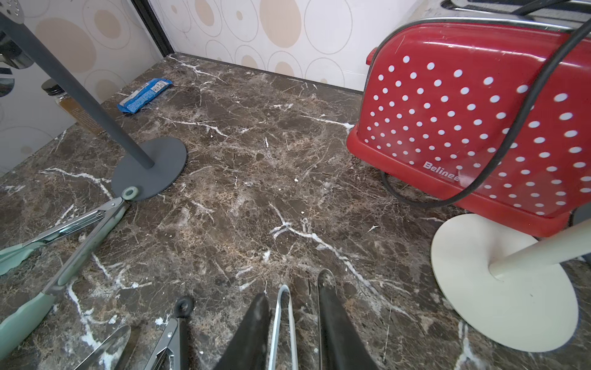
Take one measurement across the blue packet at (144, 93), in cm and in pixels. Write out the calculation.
Physical size ≈ 12.7 cm
Opposite edges: (121, 111), (164, 79)
Size in the image = √((164 − 121)² + (111 − 79)²) = 54 px
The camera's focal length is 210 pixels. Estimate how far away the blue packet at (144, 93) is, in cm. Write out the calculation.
Depth = focal length × physical size / size in the image = 210 × 12.7 / 54 = 49.4 cm
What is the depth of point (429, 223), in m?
0.28
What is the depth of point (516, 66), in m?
0.16
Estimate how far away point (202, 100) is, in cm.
48.9
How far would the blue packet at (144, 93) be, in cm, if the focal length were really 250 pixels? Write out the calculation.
Depth = focal length × physical size / size in the image = 250 × 12.7 / 54 = 58.8 cm
